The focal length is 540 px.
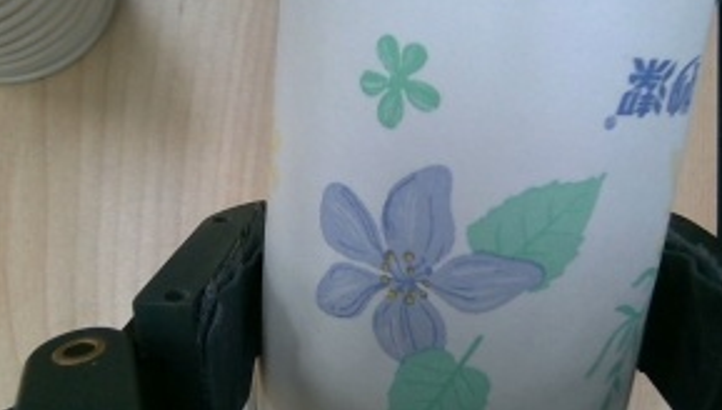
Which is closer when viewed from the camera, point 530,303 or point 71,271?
point 530,303

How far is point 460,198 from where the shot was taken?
0.062m

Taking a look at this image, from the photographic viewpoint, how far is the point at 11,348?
0.179 metres

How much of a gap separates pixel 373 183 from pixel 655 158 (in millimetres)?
34

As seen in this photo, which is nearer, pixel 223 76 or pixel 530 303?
pixel 530 303

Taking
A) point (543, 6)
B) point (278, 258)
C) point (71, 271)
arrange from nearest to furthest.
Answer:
point (543, 6), point (278, 258), point (71, 271)

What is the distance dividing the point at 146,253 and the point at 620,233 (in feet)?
0.527

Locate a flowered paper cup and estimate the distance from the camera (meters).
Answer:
[480,243], 0.063 meters

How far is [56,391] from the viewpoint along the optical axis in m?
0.061

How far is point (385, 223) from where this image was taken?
64 millimetres

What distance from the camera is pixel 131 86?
19.3 cm

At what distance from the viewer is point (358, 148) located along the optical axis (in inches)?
2.50

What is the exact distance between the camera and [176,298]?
7.1 cm

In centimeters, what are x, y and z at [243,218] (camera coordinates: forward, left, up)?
(9.7, 2.1, -0.2)

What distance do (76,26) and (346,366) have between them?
16.3 centimetres

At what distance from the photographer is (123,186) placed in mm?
188

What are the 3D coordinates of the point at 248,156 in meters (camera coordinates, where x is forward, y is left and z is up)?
(0.193, 0.039, 0.017)

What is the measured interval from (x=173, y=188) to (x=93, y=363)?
13.0 centimetres
